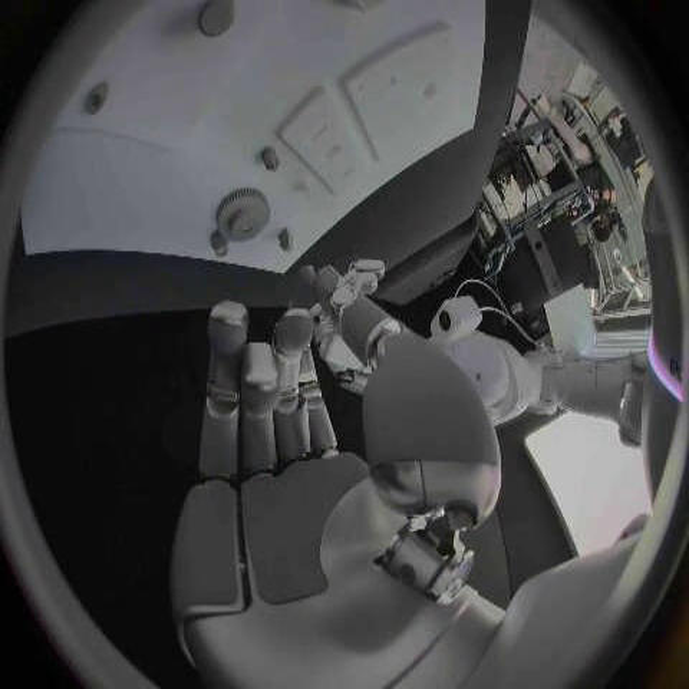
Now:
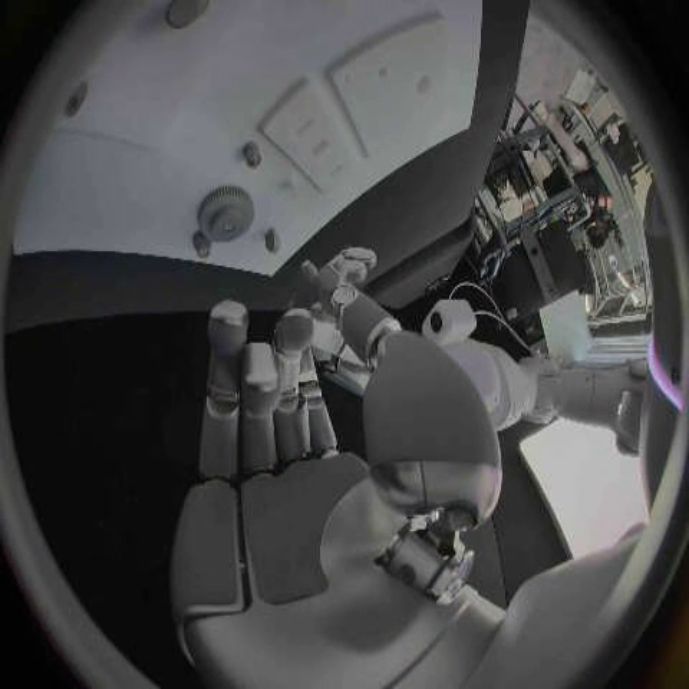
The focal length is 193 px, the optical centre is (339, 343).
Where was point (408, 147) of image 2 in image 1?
[415, 149]
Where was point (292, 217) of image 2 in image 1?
[304, 217]
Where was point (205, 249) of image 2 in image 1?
[223, 248]
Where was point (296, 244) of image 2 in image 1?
[308, 243]
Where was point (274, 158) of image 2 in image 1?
[290, 161]
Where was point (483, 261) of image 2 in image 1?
[487, 257]
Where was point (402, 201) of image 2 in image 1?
[409, 200]
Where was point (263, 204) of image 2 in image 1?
[278, 205]
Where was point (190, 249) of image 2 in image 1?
[208, 248]
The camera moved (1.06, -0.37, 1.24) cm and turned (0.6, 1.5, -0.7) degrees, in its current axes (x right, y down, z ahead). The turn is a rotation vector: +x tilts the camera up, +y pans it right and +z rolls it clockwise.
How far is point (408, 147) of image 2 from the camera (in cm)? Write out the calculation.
Same point in image 1: (415, 149)
Lens distortion: too large to triangulate
Depth by eye ≈ 18.9 cm
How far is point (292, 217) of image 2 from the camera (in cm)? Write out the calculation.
Same point in image 1: (304, 217)
Lens distortion: too large to triangulate
Depth by eye ≈ 23.4 cm
